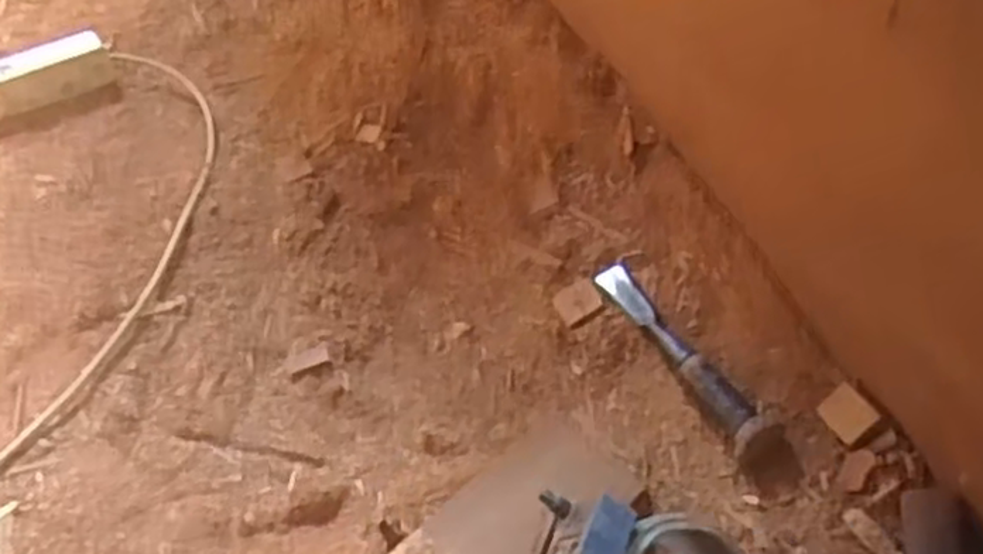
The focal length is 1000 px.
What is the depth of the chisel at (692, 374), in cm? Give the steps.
Edge pixels: (612, 265), (765, 450)
Physical span ≈ 21.9 cm
Span in the image = sqrt((765 - 612)^2 + (450 - 265)^2) = 240 px
Distance from the camera = focal length * physical span / span in the image = 1000 * 21.9 / 240 = 91.2 cm
